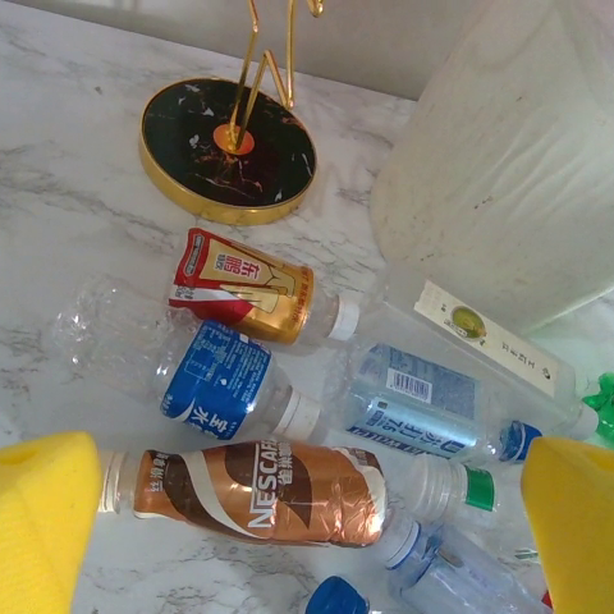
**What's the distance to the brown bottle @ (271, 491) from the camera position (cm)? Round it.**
26 cm.

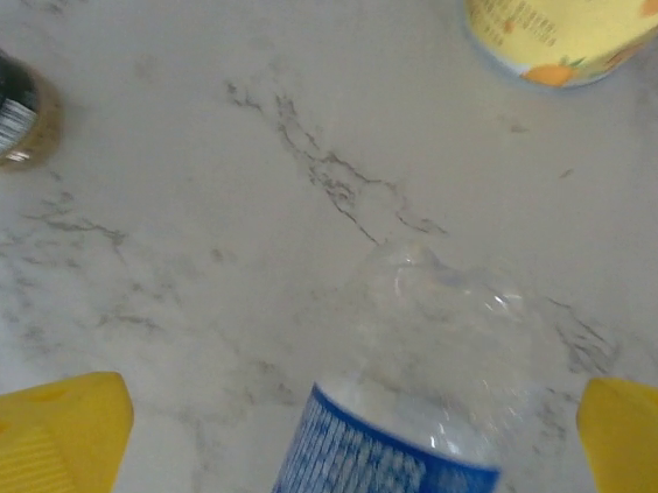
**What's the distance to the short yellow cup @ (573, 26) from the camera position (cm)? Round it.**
14 cm.

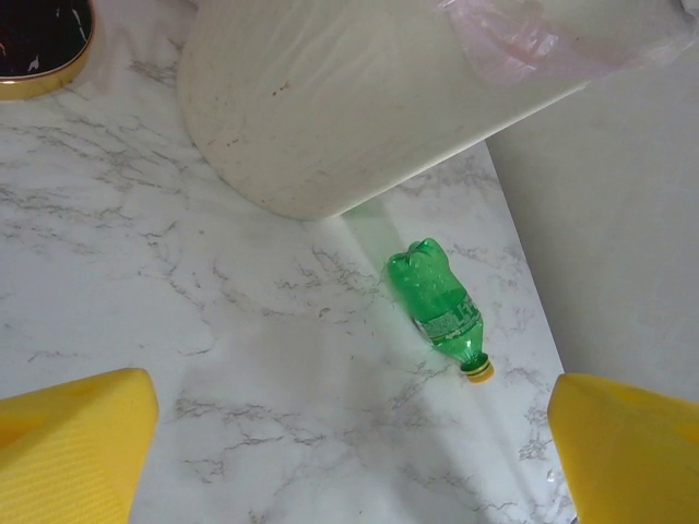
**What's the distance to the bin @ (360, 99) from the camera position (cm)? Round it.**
24 cm.

